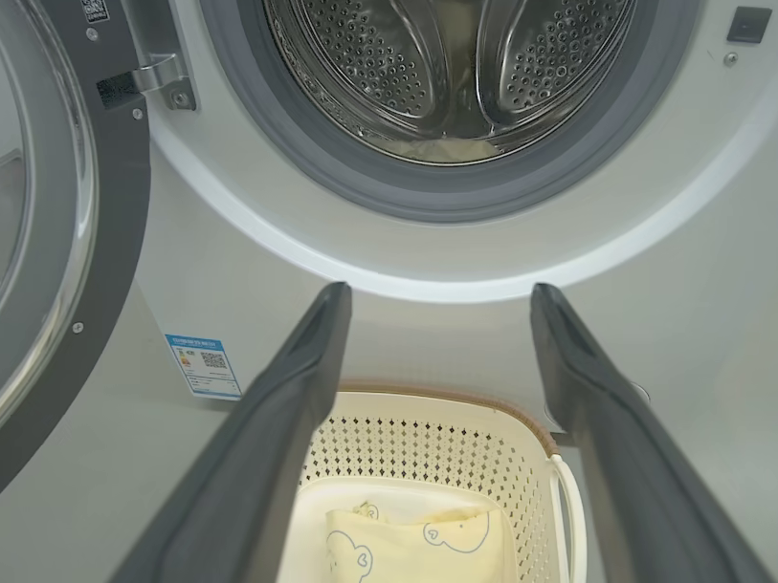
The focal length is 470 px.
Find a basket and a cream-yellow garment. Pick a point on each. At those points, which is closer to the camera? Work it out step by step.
Basket: pixel (424, 452), depth: about 47.0 cm
Cream-yellow garment: pixel (450, 548), depth: about 39.9 cm
Depths: 39.9 < 47.0
Closer to the camera: cream-yellow garment
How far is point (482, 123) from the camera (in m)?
0.378
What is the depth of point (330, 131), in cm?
38.2
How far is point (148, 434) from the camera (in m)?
0.559
